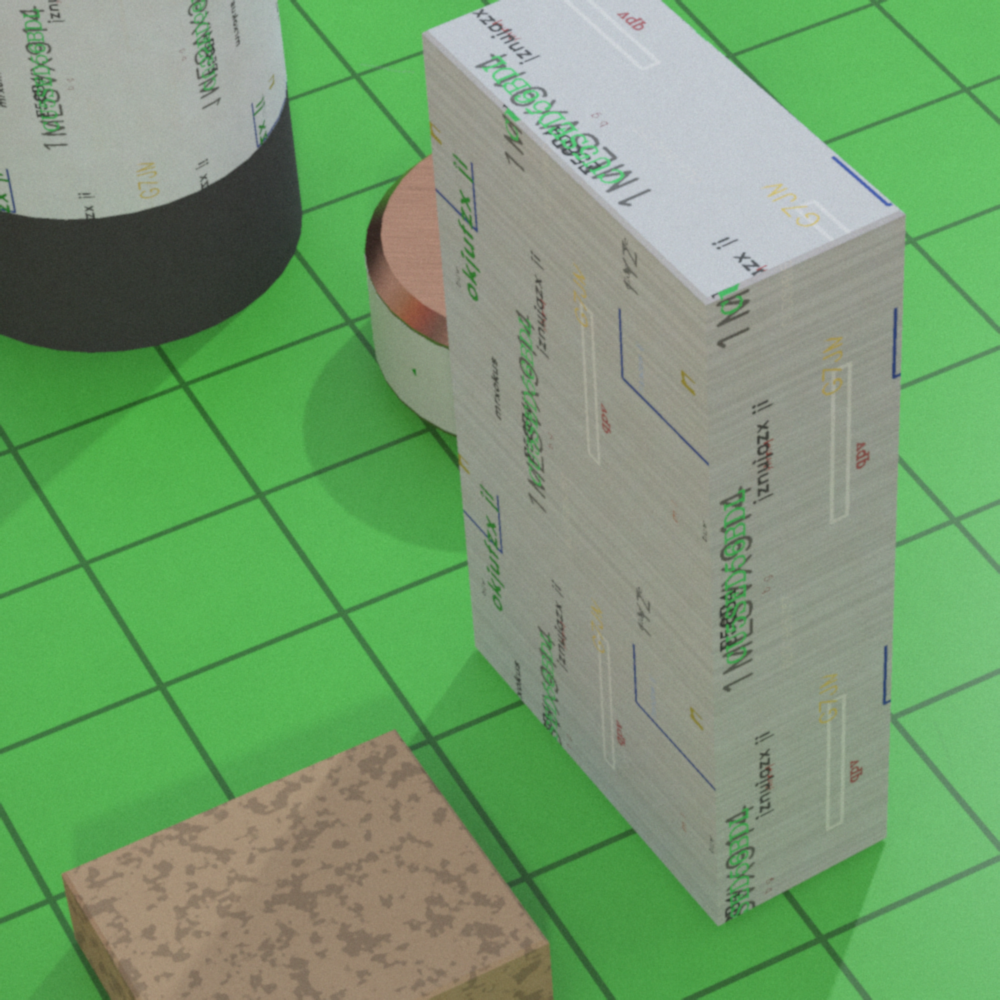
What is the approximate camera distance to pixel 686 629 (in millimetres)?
640

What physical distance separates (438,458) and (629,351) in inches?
7.12

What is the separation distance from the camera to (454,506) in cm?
77.7

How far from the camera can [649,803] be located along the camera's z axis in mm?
693

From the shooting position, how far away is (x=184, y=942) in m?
0.666

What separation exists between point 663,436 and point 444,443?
182mm

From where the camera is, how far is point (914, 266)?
827 mm

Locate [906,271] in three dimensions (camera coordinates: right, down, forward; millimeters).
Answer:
(95, -53, 826)

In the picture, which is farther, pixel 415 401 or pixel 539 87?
pixel 415 401

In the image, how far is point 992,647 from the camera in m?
0.738

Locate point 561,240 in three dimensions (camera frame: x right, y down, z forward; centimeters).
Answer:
(1.1, -4.5, 61.8)

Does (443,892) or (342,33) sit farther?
(342,33)

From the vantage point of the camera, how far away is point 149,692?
742 mm

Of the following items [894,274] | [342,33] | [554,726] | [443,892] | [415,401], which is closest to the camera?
[894,274]

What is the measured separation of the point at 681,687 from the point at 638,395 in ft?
0.214

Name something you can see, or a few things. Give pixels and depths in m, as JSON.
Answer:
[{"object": "box", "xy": [674, 430], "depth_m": 0.609}]

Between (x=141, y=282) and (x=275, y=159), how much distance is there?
0.043 m

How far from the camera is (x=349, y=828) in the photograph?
0.684 m
